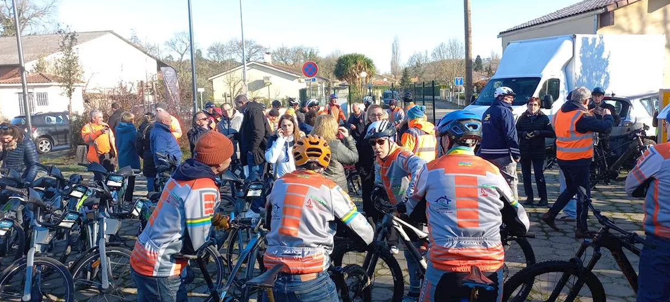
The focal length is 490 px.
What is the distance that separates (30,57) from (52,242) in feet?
128

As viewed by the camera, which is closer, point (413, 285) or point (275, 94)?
point (413, 285)

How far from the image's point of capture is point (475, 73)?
58139 mm

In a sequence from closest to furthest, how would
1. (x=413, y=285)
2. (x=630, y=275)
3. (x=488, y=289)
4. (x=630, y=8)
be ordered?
1. (x=488, y=289)
2. (x=630, y=275)
3. (x=413, y=285)
4. (x=630, y=8)

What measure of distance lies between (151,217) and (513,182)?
495cm

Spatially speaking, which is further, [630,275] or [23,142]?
[23,142]

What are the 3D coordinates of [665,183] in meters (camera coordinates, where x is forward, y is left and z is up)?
(2.99, -2.05, -0.20)

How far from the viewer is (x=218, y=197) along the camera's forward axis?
128 inches

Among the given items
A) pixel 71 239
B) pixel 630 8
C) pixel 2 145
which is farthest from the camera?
pixel 630 8

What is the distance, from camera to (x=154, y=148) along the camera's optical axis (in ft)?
23.9

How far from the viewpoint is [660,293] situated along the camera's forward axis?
3.07m

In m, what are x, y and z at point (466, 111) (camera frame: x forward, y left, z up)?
(2.99, -0.81, 0.24)

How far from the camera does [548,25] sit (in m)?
19.5

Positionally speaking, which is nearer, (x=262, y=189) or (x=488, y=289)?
(x=488, y=289)

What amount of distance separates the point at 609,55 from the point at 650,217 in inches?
451

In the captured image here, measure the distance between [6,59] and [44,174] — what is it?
34.1m

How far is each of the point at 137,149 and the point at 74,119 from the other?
1027 centimetres

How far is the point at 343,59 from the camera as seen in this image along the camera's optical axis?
38925mm

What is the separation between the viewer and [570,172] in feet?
20.6

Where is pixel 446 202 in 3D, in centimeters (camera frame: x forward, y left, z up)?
(263, -61, -28)

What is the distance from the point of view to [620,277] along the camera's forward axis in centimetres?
499

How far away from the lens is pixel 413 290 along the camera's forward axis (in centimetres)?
445

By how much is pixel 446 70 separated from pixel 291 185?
46.3 metres
